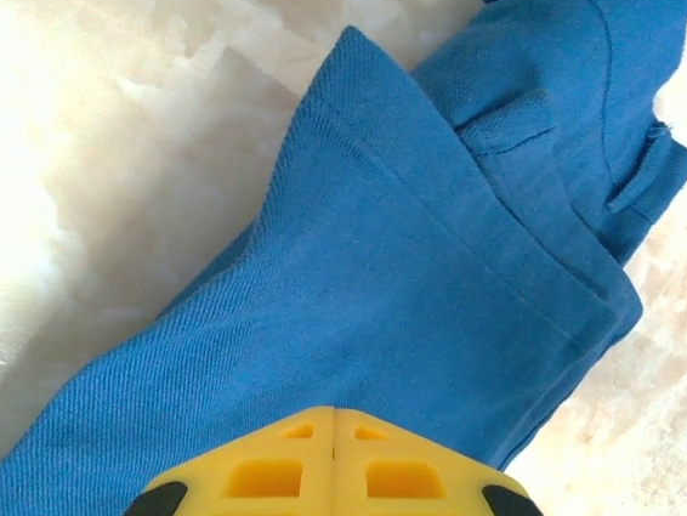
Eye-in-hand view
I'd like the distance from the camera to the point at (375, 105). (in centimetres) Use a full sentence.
The distance from the camera to the point at (375, 105) is 13.9 centimetres.
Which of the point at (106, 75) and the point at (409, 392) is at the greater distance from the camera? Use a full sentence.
Of the point at (106, 75) and the point at (409, 392), the one farther from the camera is the point at (409, 392).
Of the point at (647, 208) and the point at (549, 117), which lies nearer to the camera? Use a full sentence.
Looking at the point at (647, 208) and the point at (549, 117), the camera sits closer to the point at (549, 117).
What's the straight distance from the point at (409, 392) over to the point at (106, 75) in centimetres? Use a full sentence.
The segment joining the point at (409, 392) and the point at (106, 75) has a length of 16.9 centimetres.
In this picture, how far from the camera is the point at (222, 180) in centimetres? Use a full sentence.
In camera coordinates, the point at (222, 180) has a depth of 17.1 centimetres.
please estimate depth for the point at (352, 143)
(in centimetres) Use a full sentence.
In this image, the depth of the point at (352, 143) is roughly 14.1 centimetres.
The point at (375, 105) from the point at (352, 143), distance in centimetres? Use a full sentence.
The distance separating the point at (375, 105) and the point at (352, 143) is roughly 1.3 centimetres.
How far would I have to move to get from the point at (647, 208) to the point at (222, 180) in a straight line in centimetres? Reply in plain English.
Straight-line distance, the point at (647, 208) to the point at (222, 180): 21.8 centimetres.
